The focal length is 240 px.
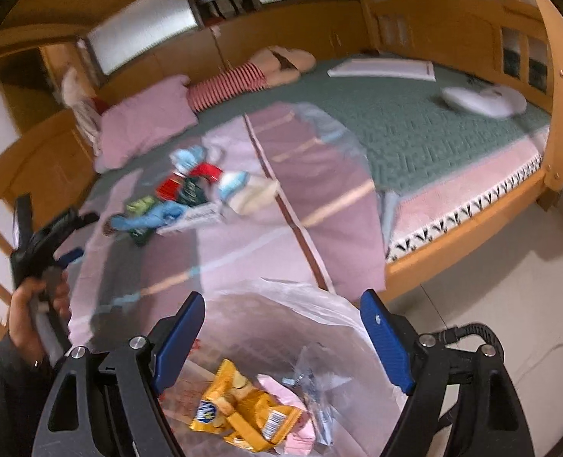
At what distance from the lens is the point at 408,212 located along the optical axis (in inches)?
11.96

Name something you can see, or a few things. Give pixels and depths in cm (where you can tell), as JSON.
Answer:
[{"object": "white board", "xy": [383, 69], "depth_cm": 84.9}, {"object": "bin bag", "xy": [288, 320]}]

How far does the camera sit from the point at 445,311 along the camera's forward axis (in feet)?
1.583

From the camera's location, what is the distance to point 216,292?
9.24 inches

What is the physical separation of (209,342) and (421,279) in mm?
317

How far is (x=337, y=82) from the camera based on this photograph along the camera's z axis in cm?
82.2

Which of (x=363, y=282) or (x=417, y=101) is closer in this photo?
(x=363, y=282)

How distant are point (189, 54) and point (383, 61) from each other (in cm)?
115.8

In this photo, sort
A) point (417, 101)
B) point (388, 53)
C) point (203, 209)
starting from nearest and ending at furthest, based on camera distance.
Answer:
point (203, 209) → point (417, 101) → point (388, 53)

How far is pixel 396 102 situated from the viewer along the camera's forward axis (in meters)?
0.565

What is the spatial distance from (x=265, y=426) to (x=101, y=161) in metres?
1.270

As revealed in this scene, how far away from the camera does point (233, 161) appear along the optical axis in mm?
526

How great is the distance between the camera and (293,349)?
297mm

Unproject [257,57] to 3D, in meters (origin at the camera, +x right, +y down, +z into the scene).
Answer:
(-0.134, -0.924, 1.023)

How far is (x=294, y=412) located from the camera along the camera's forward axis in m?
0.218

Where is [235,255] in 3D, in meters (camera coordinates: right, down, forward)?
(-0.065, 0.039, 0.329)

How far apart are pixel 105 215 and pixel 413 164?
81.3 cm
